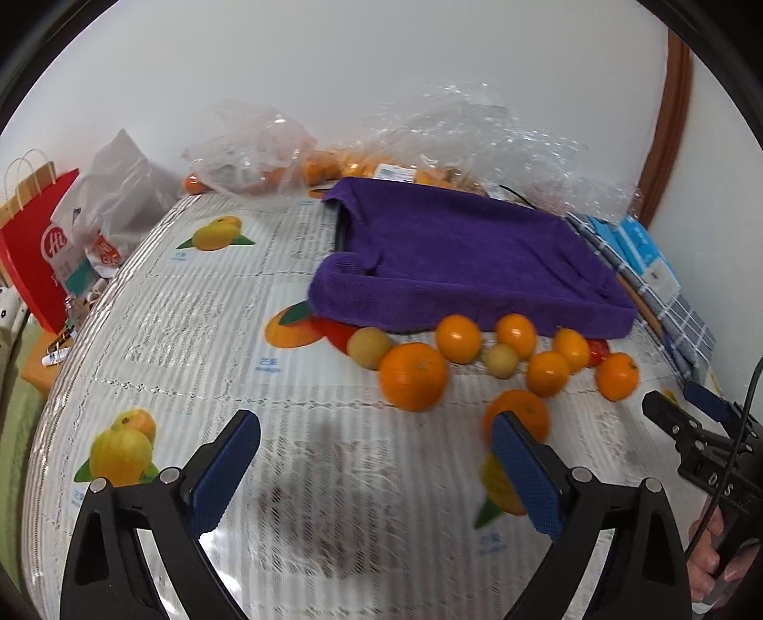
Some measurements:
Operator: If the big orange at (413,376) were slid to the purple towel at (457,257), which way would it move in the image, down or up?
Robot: up
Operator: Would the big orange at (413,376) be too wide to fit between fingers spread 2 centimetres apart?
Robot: Yes
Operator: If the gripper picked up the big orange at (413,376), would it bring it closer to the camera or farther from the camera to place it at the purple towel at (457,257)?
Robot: farther
